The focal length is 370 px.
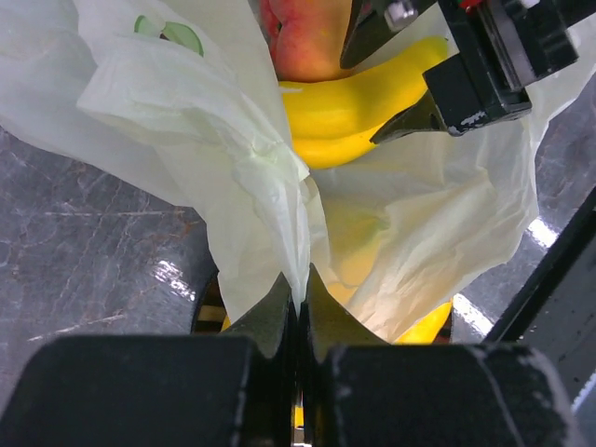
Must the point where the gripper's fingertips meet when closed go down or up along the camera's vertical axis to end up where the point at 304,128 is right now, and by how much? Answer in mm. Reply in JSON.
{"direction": "up", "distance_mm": 80}

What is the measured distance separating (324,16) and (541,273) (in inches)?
13.40

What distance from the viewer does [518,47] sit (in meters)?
0.111

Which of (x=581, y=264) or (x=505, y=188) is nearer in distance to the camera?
(x=505, y=188)

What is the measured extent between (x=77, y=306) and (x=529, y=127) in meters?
0.326

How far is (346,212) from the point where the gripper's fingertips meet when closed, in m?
0.121

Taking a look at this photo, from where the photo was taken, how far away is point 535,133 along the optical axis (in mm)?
216

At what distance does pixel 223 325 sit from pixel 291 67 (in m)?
0.186

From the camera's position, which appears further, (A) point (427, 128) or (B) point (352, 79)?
(B) point (352, 79)

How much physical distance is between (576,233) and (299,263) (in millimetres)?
405

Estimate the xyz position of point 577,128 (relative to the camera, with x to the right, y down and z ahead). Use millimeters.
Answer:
(280, -98, 367)

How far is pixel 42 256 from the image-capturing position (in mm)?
255

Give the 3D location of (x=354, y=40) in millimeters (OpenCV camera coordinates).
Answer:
(27, -98, 192)

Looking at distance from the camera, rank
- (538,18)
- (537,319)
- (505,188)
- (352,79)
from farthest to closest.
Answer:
(537,319) → (352,79) → (505,188) → (538,18)

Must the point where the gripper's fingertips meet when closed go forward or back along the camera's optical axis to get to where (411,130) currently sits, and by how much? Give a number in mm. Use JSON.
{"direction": "forward", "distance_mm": 29}

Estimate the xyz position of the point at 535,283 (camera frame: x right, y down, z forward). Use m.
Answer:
(0.246, 0.062, 0.382)

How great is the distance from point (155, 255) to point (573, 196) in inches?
16.14

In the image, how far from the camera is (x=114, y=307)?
0.890 ft

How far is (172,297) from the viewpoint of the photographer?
0.282 metres

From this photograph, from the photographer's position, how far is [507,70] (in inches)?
4.53

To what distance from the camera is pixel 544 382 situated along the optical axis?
0.031m

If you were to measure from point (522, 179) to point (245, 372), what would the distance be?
22.3cm

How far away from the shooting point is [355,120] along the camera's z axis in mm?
234

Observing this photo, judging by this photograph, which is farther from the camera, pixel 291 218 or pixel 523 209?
pixel 523 209

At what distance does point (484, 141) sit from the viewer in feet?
0.729

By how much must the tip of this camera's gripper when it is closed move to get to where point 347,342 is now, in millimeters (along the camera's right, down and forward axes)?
(11, 5, -76)

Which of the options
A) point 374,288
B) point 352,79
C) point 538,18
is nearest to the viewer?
point 538,18
